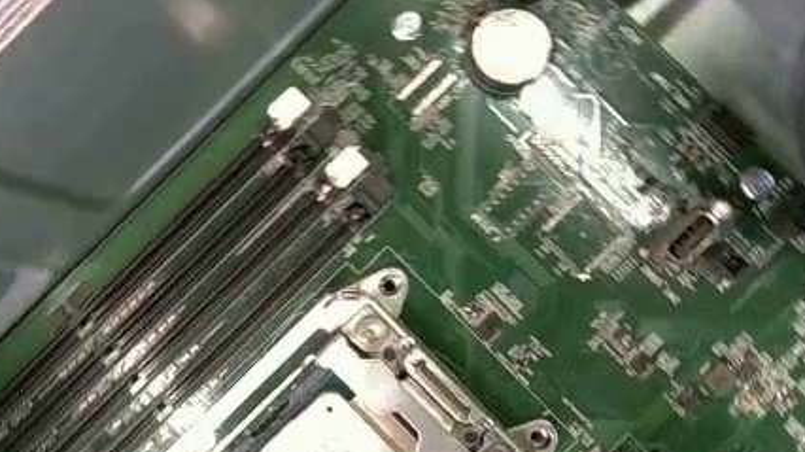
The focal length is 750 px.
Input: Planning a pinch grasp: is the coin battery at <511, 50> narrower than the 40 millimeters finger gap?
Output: Yes.
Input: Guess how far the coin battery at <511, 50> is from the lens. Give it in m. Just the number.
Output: 0.19
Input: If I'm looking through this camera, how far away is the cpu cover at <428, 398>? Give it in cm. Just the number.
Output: 19
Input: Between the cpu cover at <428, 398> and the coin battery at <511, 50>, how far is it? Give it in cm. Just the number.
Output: 9
